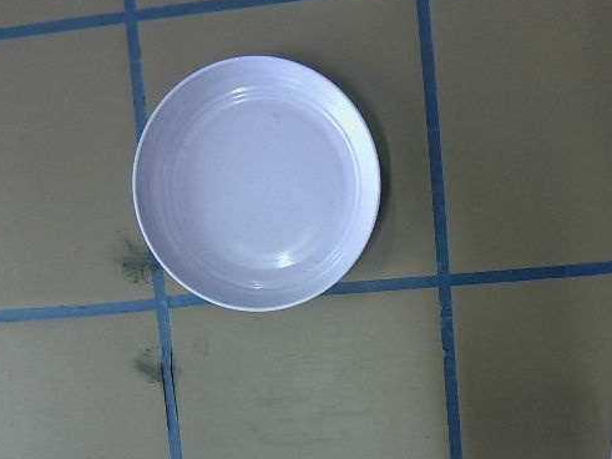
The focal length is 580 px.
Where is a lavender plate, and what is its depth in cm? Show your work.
Position in the image: (258, 180)
Opposite edges: (256, 56), (256, 311)
Size in pixels = 311 - 56 = 255 px
Physical size: about 19.9 cm
Distance = focal length * physical size / size in pixels = 580 * 19.9 / 255 = 45.3 cm
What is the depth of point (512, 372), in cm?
47.1
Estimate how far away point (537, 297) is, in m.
0.465
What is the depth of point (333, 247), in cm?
46.8
